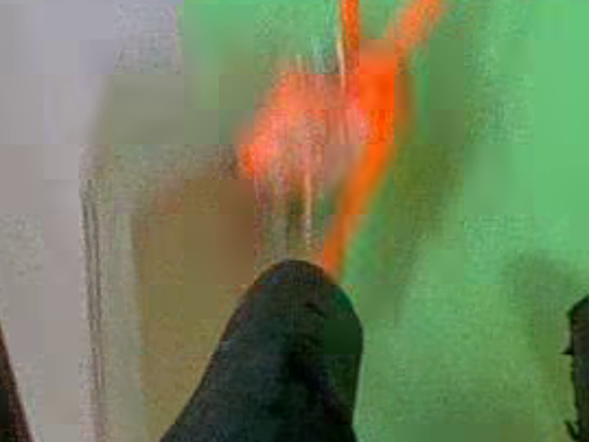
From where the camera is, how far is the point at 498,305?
13.0 centimetres

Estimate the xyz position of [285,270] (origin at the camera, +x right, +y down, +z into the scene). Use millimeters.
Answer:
(-1, 6, 103)

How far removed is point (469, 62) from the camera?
12.4 cm

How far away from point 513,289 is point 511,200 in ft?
0.045

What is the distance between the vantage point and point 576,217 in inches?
4.57

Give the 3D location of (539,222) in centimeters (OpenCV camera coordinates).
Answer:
(3.4, 0.0, 12.1)

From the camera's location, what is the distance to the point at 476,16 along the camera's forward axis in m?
0.120

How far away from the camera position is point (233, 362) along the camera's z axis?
79mm

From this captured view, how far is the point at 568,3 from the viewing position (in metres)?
0.108

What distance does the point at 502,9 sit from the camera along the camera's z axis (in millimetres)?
117

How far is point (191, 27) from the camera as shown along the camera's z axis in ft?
0.669

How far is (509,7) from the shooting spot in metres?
0.116

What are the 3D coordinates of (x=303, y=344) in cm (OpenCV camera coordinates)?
(0.1, 1.1, 8.2)
